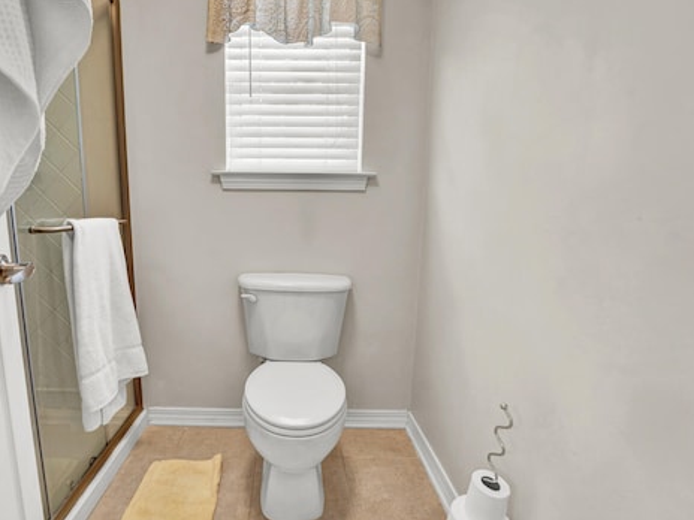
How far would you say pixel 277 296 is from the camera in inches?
62.1

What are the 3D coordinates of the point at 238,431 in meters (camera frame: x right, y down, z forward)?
(-0.51, 0.79, 1.77)

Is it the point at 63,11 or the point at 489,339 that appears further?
the point at 489,339

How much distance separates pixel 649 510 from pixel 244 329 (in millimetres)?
1400

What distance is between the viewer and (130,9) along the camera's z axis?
1.49 meters

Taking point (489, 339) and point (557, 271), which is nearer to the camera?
point (557, 271)

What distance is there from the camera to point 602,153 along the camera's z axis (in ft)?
2.64

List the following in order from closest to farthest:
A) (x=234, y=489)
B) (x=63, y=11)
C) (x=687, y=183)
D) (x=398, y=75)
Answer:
1. (x=63, y=11)
2. (x=687, y=183)
3. (x=234, y=489)
4. (x=398, y=75)

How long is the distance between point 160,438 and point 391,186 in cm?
150

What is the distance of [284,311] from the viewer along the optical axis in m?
1.58

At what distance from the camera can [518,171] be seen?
3.52 ft

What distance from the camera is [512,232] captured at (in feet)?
3.59

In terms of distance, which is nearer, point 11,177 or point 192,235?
point 11,177

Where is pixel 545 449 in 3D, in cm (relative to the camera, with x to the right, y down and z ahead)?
(43, 42, 94)

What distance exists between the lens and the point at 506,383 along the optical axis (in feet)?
3.60

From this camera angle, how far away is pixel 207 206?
1.63 meters

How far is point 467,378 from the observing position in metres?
1.32

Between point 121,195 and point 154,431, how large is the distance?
42.1 inches

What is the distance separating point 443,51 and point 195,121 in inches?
39.5

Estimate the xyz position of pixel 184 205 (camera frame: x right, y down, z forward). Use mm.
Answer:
(-699, -233, 1620)

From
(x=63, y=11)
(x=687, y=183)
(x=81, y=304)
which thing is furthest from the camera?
(x=81, y=304)

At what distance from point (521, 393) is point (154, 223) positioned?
1463 millimetres

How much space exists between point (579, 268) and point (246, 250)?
1.22 metres
